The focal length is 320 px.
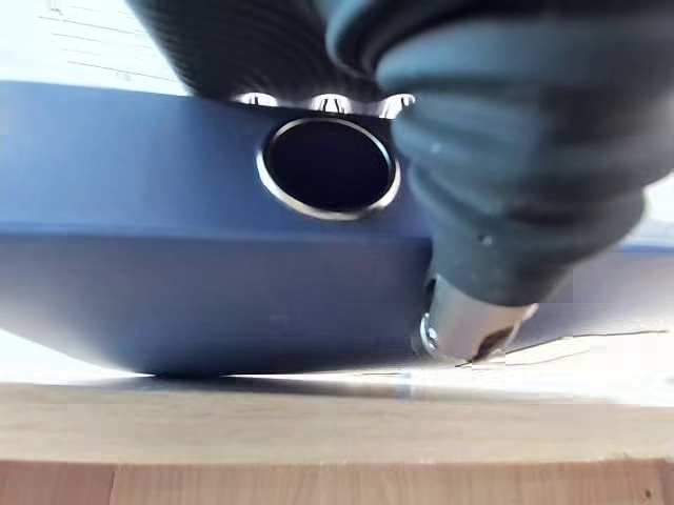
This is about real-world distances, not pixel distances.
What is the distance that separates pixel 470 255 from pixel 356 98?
49 millimetres

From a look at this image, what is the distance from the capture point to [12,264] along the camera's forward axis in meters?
0.069

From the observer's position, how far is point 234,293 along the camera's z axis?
3.17 inches

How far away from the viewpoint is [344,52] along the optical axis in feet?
0.176

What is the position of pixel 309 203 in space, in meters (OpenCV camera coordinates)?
(-0.009, -0.013, 0.074)

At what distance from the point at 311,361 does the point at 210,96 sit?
0.285 feet

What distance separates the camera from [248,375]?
12.1 centimetres

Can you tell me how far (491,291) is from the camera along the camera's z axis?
0.068 meters

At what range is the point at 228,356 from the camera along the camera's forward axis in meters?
0.108

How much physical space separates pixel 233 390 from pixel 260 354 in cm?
1.6

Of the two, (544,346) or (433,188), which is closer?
(433,188)

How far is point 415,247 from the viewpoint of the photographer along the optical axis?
0.073m

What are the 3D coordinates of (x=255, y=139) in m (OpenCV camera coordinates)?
(-0.022, -0.029, 0.077)

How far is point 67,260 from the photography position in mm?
69

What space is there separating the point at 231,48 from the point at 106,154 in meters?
0.035

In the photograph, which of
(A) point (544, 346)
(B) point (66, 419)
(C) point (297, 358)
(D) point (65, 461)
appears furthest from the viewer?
(A) point (544, 346)

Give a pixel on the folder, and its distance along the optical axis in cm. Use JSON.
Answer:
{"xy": [157, 210], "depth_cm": 6.6}

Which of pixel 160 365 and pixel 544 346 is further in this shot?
pixel 544 346
